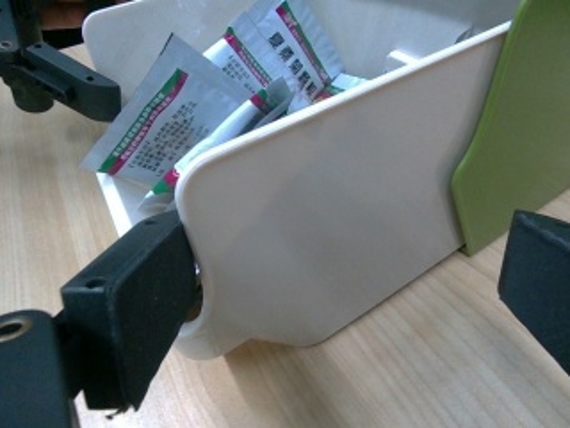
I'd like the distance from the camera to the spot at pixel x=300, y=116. 3.3 inches
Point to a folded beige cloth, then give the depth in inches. I can't see the folded beige cloth here.
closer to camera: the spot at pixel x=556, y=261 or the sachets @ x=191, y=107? the spot at pixel x=556, y=261
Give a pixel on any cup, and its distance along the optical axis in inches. I don't see any cup in this image.
